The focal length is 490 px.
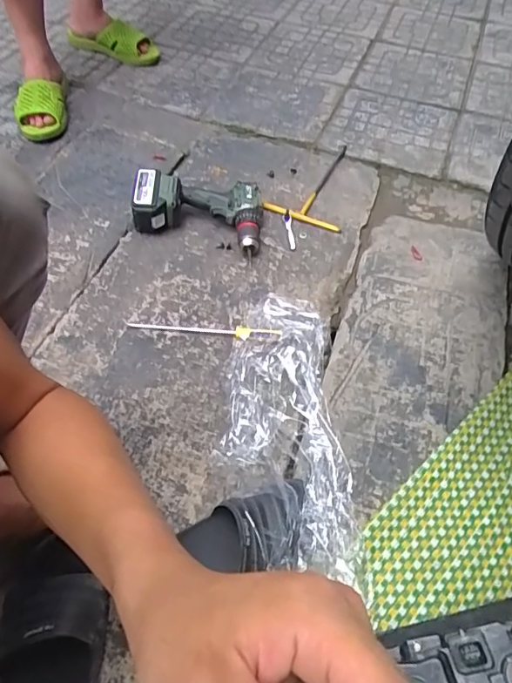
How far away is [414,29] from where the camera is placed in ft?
4.70

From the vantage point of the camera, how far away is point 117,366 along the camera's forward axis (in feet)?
2.56

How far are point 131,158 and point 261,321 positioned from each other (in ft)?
1.72

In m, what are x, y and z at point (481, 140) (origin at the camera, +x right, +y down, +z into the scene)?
(0.527, -0.470, 1.139)

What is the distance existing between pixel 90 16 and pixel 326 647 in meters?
1.57

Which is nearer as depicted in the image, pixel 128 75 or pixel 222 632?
pixel 222 632

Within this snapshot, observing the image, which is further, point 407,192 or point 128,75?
point 128,75

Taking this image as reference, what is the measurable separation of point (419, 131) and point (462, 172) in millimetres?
161

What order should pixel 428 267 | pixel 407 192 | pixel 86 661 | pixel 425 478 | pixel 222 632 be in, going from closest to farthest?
pixel 222 632 < pixel 86 661 < pixel 425 478 < pixel 428 267 < pixel 407 192

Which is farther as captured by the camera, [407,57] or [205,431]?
[407,57]

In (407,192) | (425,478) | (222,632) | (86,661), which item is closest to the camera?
(222,632)

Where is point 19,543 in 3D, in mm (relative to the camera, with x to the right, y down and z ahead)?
(-305, 260, 628)

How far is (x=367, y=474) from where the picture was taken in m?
0.69

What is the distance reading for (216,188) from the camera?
1028mm

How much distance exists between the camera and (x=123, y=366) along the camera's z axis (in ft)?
2.56

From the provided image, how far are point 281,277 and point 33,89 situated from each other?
28.56 inches

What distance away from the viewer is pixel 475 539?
0.65 metres

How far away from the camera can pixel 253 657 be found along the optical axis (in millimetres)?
174

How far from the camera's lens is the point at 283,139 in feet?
3.80

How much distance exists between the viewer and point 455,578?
0.62 m

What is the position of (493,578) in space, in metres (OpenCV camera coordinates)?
(0.303, 0.302, 0.620)

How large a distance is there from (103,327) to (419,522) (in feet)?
1.87

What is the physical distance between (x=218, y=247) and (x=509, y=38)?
45.10 inches
